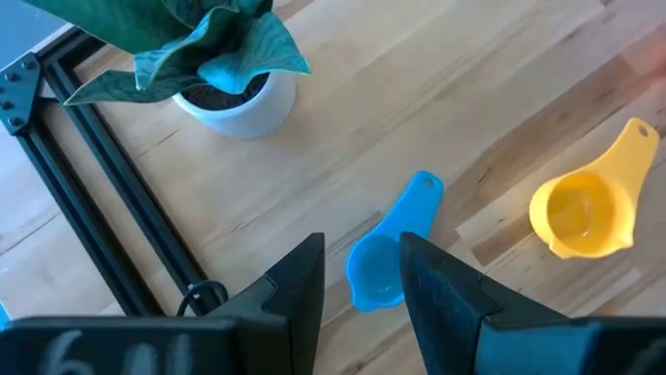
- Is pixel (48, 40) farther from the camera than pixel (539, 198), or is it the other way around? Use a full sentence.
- Seen from the camera, of pixel (48, 40) and pixel (539, 198) the further one is pixel (48, 40).
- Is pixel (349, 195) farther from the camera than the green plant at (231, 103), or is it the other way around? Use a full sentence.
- Seen from the camera, of pixel (349, 195) and the green plant at (231, 103) the further one is pixel (349, 195).
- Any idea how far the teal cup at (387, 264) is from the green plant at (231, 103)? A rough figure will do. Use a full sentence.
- In the real scene, the teal cup at (387, 264) and the green plant at (231, 103) are separated by 19 centimetres, point to point.
